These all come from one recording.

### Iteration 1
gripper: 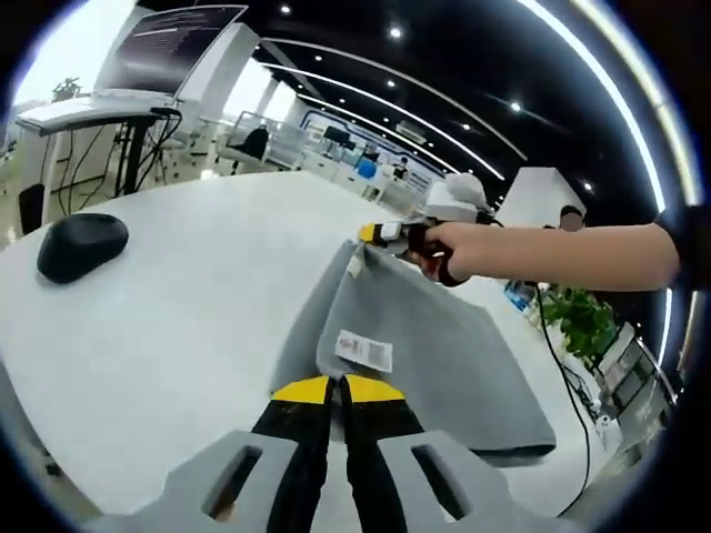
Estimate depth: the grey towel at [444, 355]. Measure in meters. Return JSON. {"result_m": 0.24}
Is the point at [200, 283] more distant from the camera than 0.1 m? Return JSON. {"result": true}

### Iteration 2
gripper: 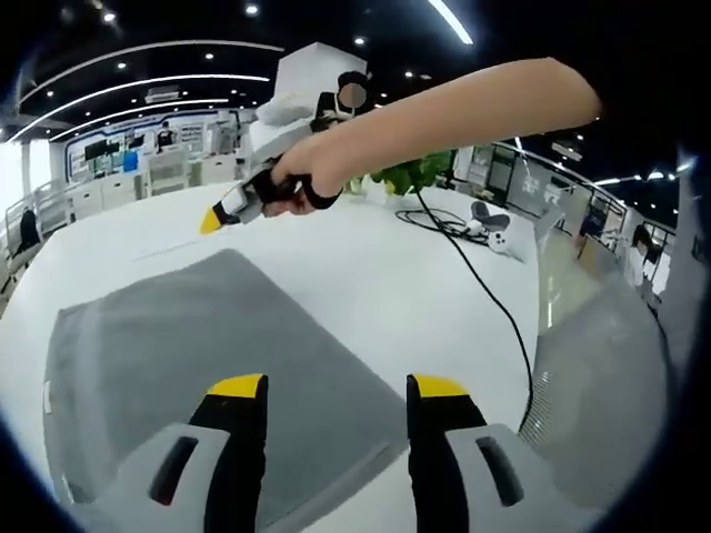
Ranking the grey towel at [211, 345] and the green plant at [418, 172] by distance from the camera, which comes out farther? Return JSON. {"result": "green plant"}

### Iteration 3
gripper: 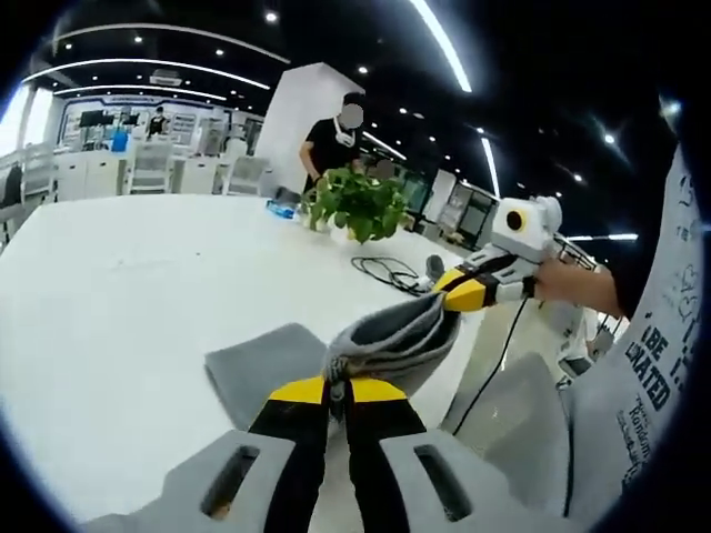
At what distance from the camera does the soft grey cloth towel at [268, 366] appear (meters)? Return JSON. {"result_m": 0.30}
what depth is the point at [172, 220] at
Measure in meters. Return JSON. {"result_m": 0.58}

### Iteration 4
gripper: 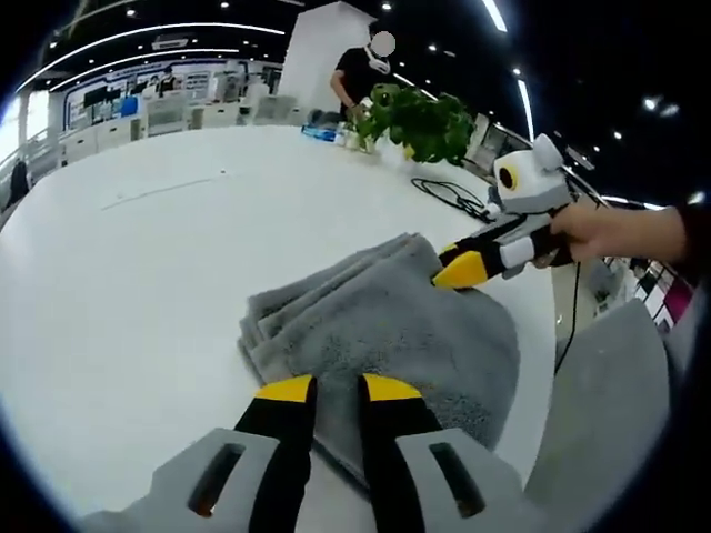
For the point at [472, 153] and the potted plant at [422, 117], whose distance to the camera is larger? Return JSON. {"result": "point at [472, 153]"}
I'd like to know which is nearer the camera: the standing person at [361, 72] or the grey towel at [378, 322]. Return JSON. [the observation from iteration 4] {"result": "grey towel"}
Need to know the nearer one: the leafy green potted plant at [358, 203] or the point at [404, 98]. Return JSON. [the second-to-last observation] {"result": "leafy green potted plant at [358, 203]"}

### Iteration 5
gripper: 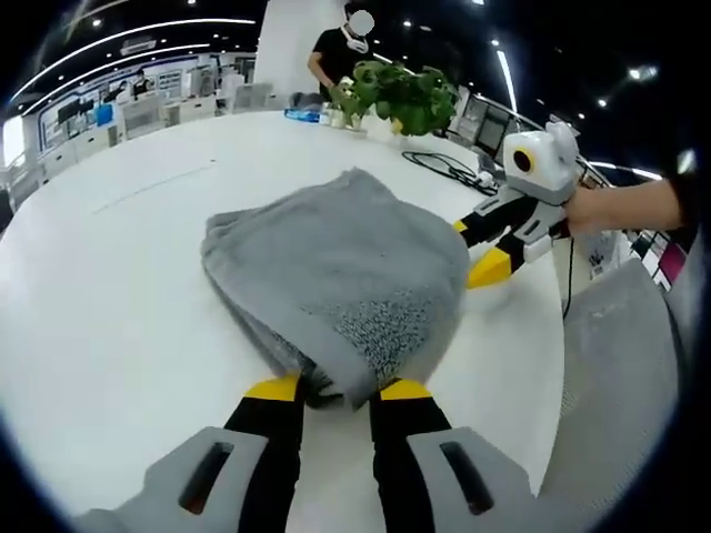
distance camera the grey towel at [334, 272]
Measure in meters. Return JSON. {"result_m": 0.14}
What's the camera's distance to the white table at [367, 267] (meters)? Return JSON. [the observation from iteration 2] {"result_m": 0.39}
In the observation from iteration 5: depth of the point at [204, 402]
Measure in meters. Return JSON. {"result_m": 0.10}
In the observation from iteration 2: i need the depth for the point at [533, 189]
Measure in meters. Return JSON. {"result_m": 4.37}
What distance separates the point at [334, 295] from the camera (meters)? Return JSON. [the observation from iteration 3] {"result_m": 0.55}
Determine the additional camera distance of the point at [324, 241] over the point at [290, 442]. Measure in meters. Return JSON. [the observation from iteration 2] {"result_m": 0.32}
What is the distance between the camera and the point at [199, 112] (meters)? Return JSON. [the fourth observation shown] {"result_m": 1.65}
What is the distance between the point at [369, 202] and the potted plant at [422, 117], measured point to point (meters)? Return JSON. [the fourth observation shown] {"result_m": 0.37}
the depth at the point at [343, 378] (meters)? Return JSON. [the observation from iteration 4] {"result_m": 0.12}
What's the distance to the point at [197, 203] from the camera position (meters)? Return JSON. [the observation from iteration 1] {"result_m": 0.28}
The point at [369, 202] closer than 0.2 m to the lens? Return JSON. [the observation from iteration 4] {"result": false}
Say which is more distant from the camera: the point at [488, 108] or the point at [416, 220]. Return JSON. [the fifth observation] {"result": "point at [488, 108]"}
